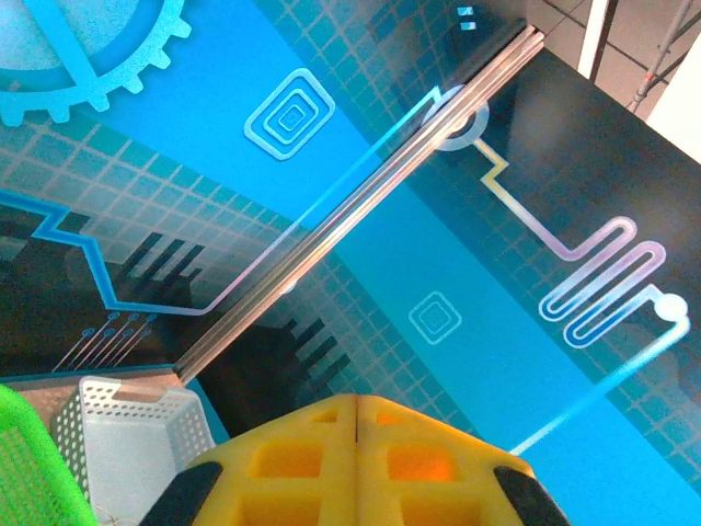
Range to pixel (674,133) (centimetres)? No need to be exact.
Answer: The distance from the camera to pixel (674,133) is 240 cm.
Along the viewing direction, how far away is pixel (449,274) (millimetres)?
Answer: From the lens, pixel (449,274) is about 754 mm away.
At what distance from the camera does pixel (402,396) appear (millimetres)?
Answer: Seen from the camera, pixel (402,396) lies at a depth of 754 mm.
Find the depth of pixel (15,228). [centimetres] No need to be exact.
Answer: Measured from the camera, pixel (15,228) is 44 cm away.
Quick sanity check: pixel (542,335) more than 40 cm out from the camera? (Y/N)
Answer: Y
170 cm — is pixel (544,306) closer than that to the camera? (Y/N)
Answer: Y
